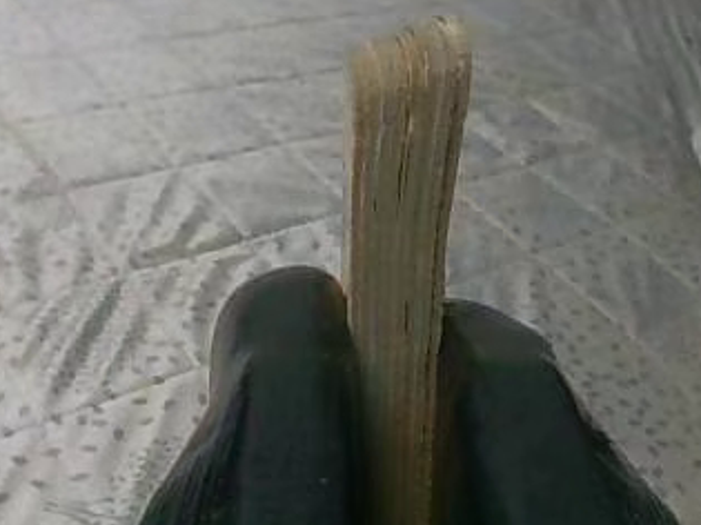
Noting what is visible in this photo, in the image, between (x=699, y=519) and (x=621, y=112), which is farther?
(x=621, y=112)

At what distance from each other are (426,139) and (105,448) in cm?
43.8

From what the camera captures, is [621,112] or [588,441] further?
[621,112]

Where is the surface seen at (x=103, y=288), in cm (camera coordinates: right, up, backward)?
(-15.8, -1.6, -57.3)

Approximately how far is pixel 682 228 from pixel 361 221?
724 millimetres

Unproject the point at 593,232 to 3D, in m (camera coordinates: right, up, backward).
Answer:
(0.192, 0.024, -0.726)

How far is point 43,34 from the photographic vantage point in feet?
2.65

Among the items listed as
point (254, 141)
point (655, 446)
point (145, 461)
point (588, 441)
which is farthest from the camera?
point (254, 141)

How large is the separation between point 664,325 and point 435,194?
612 mm

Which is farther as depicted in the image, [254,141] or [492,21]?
[492,21]

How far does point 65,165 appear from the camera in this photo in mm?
664

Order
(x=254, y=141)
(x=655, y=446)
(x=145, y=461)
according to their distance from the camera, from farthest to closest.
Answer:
(x=254, y=141), (x=655, y=446), (x=145, y=461)

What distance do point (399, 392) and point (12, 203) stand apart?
0.59m

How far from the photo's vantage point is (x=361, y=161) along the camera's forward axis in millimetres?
82

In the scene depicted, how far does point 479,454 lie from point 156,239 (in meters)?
0.57

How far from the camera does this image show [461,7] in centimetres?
101.0

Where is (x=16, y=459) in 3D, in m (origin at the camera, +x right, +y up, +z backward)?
(-0.174, -0.103, -0.464)

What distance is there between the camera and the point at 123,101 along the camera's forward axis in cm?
74.4

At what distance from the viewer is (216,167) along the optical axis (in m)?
0.70

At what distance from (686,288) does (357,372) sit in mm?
660

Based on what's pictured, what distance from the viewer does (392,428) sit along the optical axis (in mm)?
84

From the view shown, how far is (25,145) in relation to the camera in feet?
2.21

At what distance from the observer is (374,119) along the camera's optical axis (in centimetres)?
8.0
